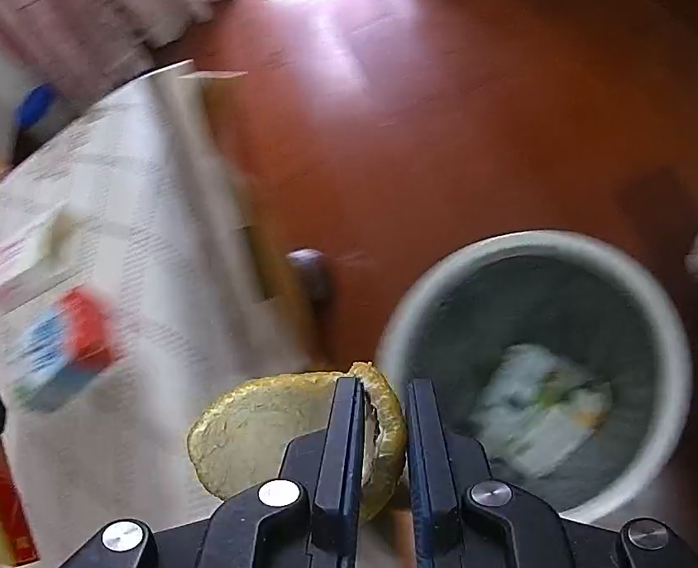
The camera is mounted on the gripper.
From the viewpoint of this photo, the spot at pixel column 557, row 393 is 20.6in away.
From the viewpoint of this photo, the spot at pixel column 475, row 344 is 19.9in away.
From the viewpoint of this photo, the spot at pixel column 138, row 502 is 10.3in away.
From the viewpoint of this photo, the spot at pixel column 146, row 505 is 10.2in away.
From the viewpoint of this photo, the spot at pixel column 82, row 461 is 11.3in away.
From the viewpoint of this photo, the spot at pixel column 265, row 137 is 37.1in away.
